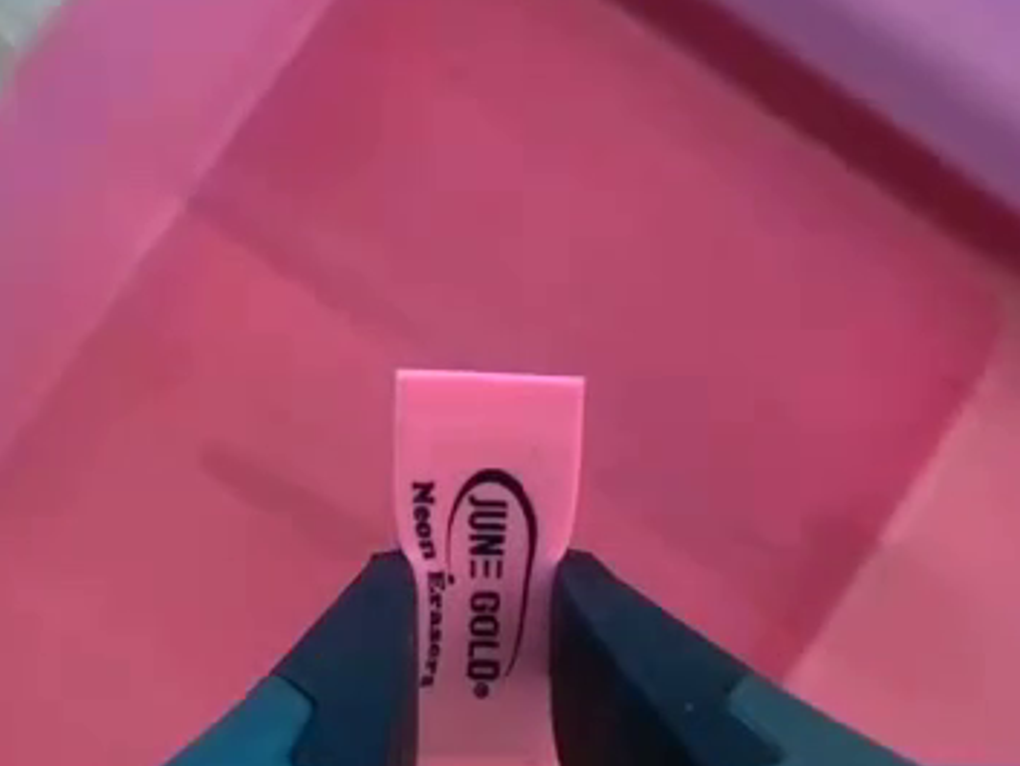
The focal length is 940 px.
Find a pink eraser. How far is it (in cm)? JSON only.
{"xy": [489, 429], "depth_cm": 10.2}
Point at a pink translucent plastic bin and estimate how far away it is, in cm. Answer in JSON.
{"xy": [379, 143], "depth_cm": 20.3}
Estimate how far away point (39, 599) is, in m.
0.196
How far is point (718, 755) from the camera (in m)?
0.063
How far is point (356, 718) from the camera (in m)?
0.067
